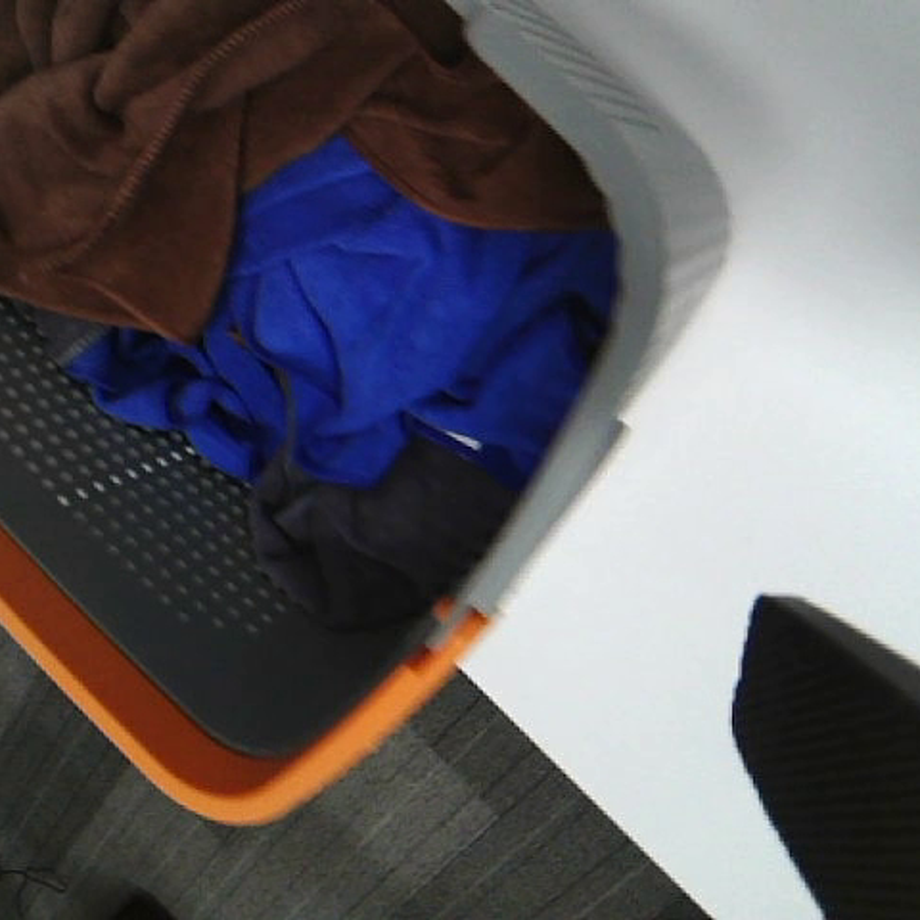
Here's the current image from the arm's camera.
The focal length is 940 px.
To be aimed dead at the dark brown terry towel seen at 117,154, I should move in my camera view up.
The gap from the gripper tips to the blue cloth seen at 384,326 is around 276 mm.
From the fingertips, the distance to the grey perforated basket seen at 0,384 comes to 366 mm.
To center on the dark grey cloth seen at 384,545, the arm must translate right.
To reach the dark brown terry towel seen at 117,154, the hand has to go left.
